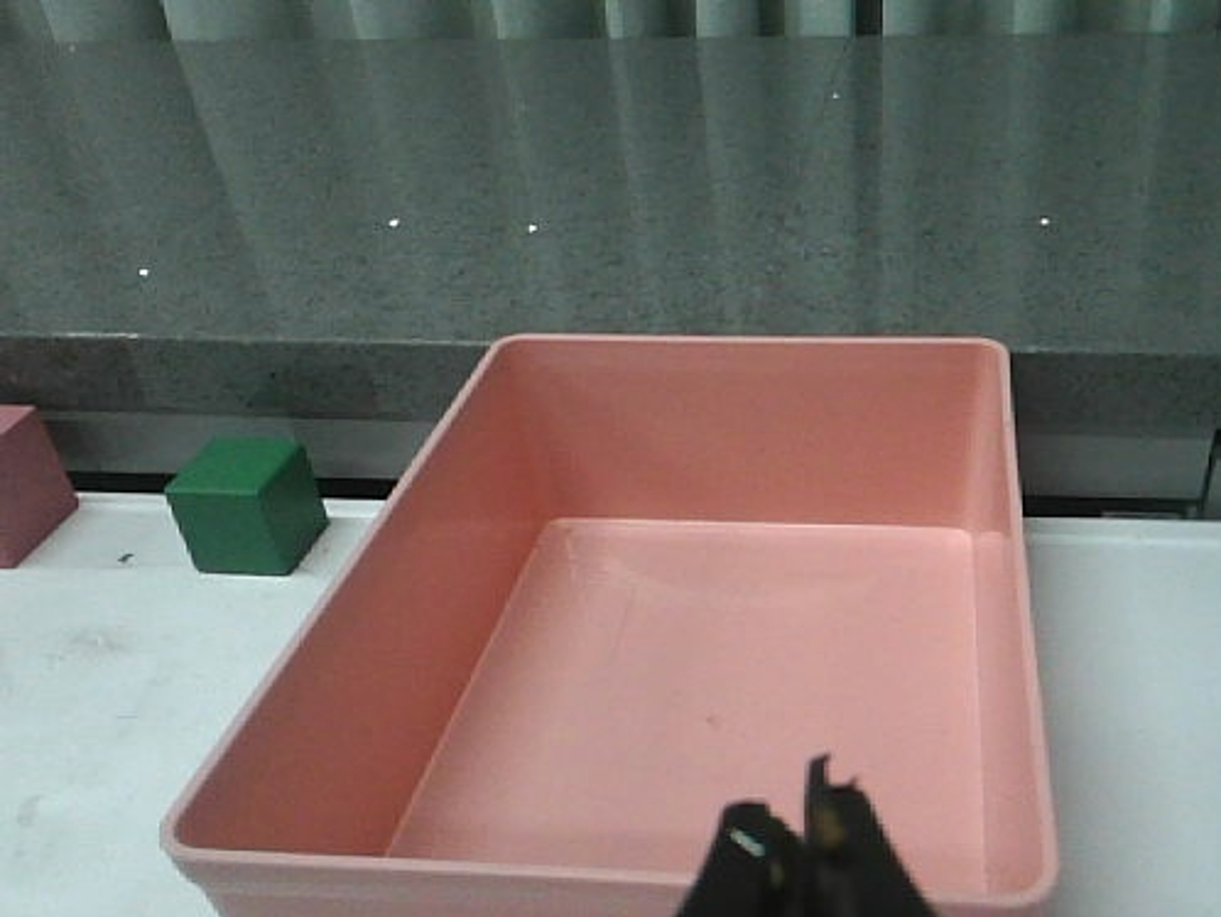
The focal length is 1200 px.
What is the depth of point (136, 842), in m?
0.46
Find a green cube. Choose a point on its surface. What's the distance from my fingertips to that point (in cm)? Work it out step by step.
Where the fingertips would meet: pixel (807, 891), depth: about 11.7 cm
Green cube: pixel (248, 501), depth: about 57.3 cm
Ahead = object depth - fingertip depth = 57.3 - 11.7 = 45.6 cm
Right of the fingertips: about -25.2 cm
Down from the fingertips: about -6.0 cm
Distance = sqrt(ahead^2 + right^2 + down^2) = sqrt(45.6^2 + (-25.2)^2 + (-6.0)^2) = 52.4 cm
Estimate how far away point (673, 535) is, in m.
0.60
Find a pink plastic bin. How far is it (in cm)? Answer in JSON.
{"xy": [668, 570], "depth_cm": 58.1}
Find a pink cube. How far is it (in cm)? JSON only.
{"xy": [40, 484], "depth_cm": 62.9}
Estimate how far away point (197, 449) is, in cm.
65.3
